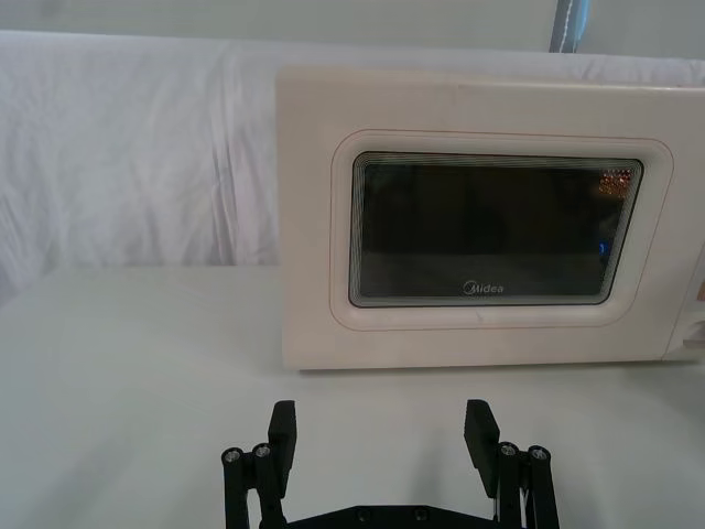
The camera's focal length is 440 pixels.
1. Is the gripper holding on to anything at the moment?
No, its jaws are open and there is nothing between them.
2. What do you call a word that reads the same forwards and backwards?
A palindrome
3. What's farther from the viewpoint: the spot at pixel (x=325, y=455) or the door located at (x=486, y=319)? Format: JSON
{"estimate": "door located at (x=486, y=319)"}
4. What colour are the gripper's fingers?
The gripper's fingers are black.
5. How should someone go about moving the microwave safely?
Unplug it first, then lift it from underneath with both hands and keep its door shut.
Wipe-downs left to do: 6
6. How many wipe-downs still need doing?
6 wipe-downs
